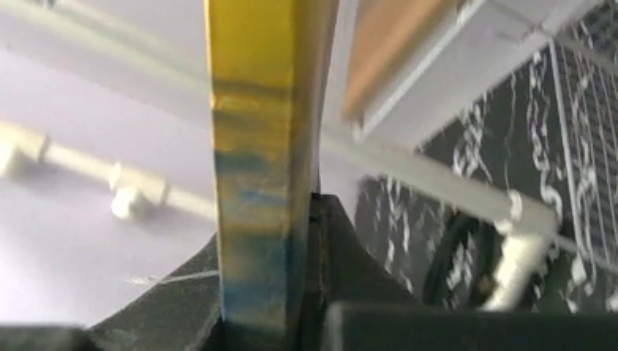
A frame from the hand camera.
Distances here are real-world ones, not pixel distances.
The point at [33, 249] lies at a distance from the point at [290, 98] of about 80.6 cm.
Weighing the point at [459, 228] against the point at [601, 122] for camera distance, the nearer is the point at [601, 122].
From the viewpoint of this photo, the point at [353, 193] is 100.5 cm away.
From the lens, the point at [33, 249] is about 79.9 cm away.
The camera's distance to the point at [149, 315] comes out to 8.3 cm.
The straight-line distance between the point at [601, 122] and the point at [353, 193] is 48.8 cm.
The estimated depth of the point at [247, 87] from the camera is 6.2 cm.
